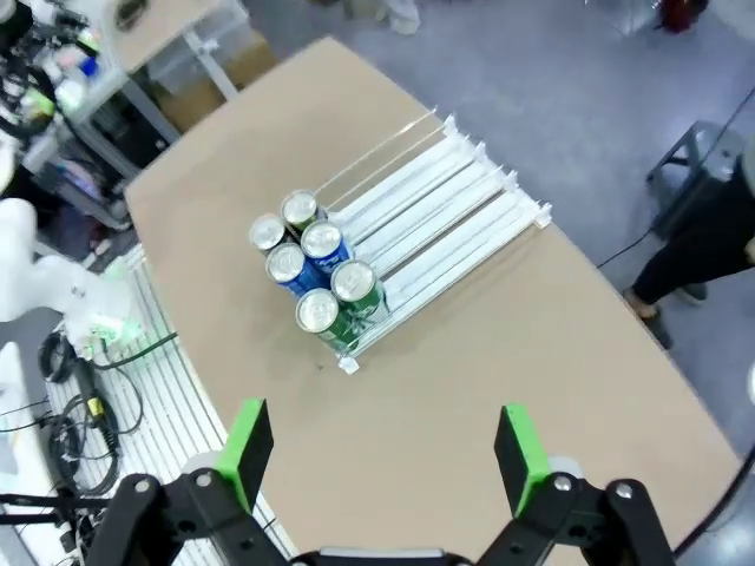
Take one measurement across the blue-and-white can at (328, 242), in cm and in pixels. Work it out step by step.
Actual size ≈ 4.9 cm
Opposite edges: (310, 258), (340, 232)
Apparent size = √((340 - 310)² + (258 - 232)²) = 40 px
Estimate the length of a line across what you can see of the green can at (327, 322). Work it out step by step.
Actual size ≈ 4.2 cm
Opposite edges: (313, 334), (342, 311)
Apparent size = √((342 - 313)² + (334 - 311)²) = 37 px
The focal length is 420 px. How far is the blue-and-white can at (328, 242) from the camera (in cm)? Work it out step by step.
Distance = focal length × actual size / apparent size = 420 × 4.9 / 40 = 51.5 cm
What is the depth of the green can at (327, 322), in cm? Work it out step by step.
Distance = focal length × actual size / apparent size = 420 × 4.2 / 37 = 47.7 cm
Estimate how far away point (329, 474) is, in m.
0.56
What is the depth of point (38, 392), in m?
0.90
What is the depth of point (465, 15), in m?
1.97
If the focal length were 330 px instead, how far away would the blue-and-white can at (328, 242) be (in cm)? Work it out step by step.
Distance = focal length × actual size / apparent size = 330 × 4.9 / 40 = 40.4 cm
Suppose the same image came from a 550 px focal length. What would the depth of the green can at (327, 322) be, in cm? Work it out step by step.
Distance = focal length × actual size / apparent size = 550 × 4.2 / 37 = 62.4 cm
